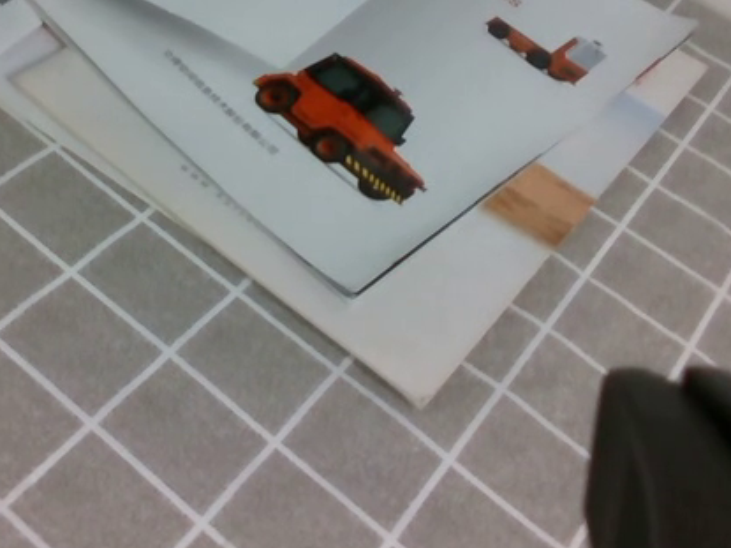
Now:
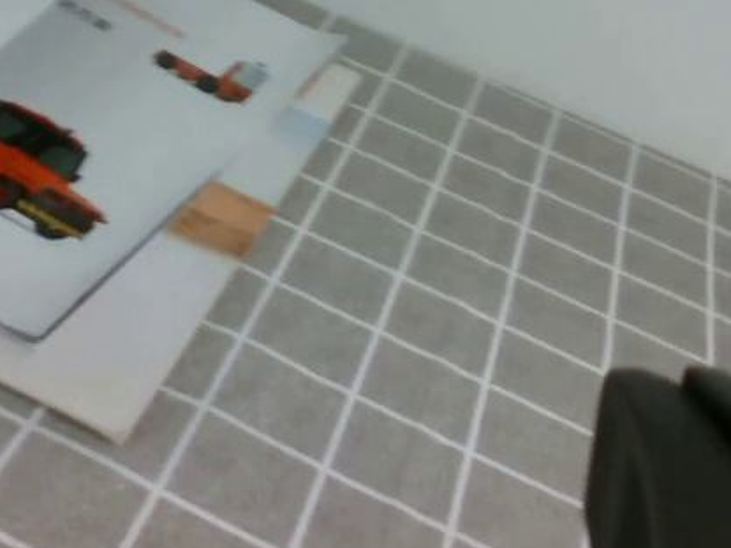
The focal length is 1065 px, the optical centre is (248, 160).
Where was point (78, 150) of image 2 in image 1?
[404, 113]
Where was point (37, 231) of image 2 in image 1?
[360, 189]
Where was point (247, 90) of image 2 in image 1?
[580, 70]
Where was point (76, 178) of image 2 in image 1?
[401, 142]
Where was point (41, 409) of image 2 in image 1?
[349, 359]
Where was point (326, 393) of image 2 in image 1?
hidden
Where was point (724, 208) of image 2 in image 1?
out of view
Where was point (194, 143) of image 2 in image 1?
[520, 120]
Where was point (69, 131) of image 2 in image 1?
[397, 93]
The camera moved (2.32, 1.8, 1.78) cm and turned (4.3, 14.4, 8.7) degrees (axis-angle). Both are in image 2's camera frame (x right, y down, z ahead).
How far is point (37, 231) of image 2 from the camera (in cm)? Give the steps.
In image 1: (360, 189)
Lens distortion: small
With the camera's turn undone = (360, 189) rotated by (-4.3, -14.4, -8.7) degrees = (101, 273)
Disparity in x = 101 − 37 = 64 px
Pixels from centre = 101 − 248 = -147 px
Depth = (focal length × move right − pixels from centre × move ahead) / disparity = (1065 × 2.32 − (-147) × 1.78) / 64 = (2470.8 − (-261.66)) / 64 = 2732.46 / 64 = 42.7 cm
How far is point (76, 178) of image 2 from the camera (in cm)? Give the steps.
In image 1: (401, 142)
Lens distortion: small
With the camera's turn undone = (401, 142) rotated by (-4.3, -14.4, -8.7) degrees = (134, 219)
Disparity in x = 134 − 76 = 58 px
Pixels from centre = 134 − 248 = -114 px
Depth = (focal length × move right − pixels from centre × move ahead) / disparity = (1065 × 2.32 − (-114) × 1.78) / 58 = (2470.8 − (-202.92)) / 58 = 2673.72 / 58 = 46.1 cm
